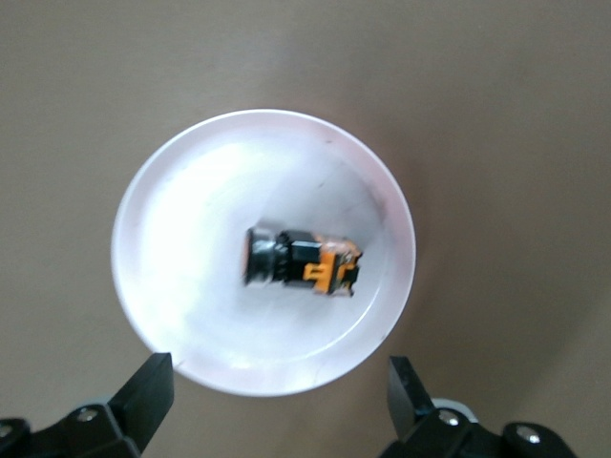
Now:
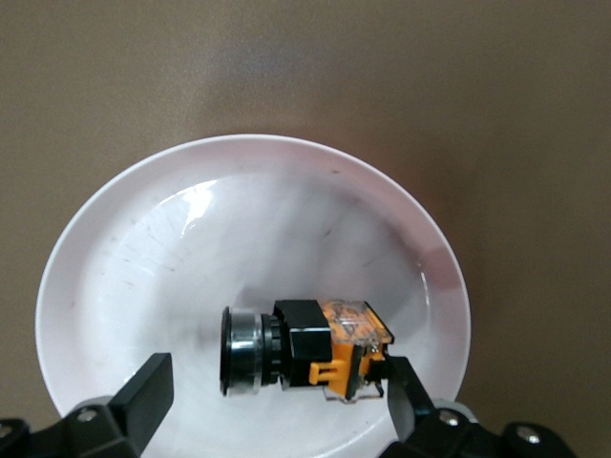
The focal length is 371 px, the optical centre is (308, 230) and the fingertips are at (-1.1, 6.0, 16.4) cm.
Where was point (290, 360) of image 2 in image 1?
[292, 263]
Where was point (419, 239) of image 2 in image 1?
[384, 194]
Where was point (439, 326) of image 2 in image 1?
[395, 259]
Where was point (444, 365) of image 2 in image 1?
[397, 287]
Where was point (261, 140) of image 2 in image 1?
[280, 115]
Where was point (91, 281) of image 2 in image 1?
[150, 208]
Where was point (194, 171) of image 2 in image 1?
[231, 134]
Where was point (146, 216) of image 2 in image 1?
[194, 164]
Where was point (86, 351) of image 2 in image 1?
[144, 256]
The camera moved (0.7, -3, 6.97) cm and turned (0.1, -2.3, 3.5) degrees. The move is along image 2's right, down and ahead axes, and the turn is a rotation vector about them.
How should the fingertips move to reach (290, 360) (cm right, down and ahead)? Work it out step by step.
Match in image 1: (292, 263)
Lens distortion: small
With the camera's turn undone = (292, 263) rotated by (-0.1, 2.3, -3.5) degrees = (309, 264)
Shift in y = 264 − 360 = -96 px
Pixels from centre = 264 − 230 = 34 px
Depth = (focal length × move down − pixels from centre × move ahead) ÷ shift = (371 × (-3) − 34 × 6.97) ÷ (-96) = (-1113 − 236.98) ÷ (-96) = -1349.98 ÷ (-96) = 14.1 cm
Right of the camera = (x − centre x) × depth ÷ focal length = (290 − 308) × 14.1 ÷ 371 = -0.7 cm
Down from the camera = (y − centre y) × depth ÷ focal length = (360 − 230) × 14.1 ÷ 371 = 4.9 cm
From the fingertips = (right, down, depth) − fingertips = (-0.7, 4.9, 14.1) − (-1.1, 6.0, 16.4) = (0.4, -1.1, -2.3) cm
If I closed now, would that point be between the fingertips? maybe
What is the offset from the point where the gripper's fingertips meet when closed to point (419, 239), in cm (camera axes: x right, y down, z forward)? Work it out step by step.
Match in image 1: (384, 194)
Lens distortion: small
With the camera's turn undone = (384, 194) rotated by (-0.1, 2.3, -3.5) degrees = (397, 189)
Shift in y = 189 − 239 = -50 px
Pixels from centre = 189 − 230 = -41 px
Depth = (focal length × move down − pixels from centre × move ahead) ÷ shift = (371 × (-3) − (-41) × 6.97) ÷ (-50) = (-1113 − (-285.77)) ÷ (-50) = -827.23 ÷ (-50) = 16.5 cm
Right of the camera = (x − centre x) × depth ÷ focal length = (419 − 308) × 16.5 ÷ 371 = 4.9 cm
Down from the camera = (y − centre y) × depth ÷ focal length = (239 − 230) × 16.5 ÷ 371 = 0.4 cm
From the fingertips = (right, down, depth) − fingertips = (4.9, 0.4, 16.5) − (-1.1, 6.0, 16.4) = (6.0, -5.6, 0.1) cm
If I closed now, would that point be between the fingertips? no
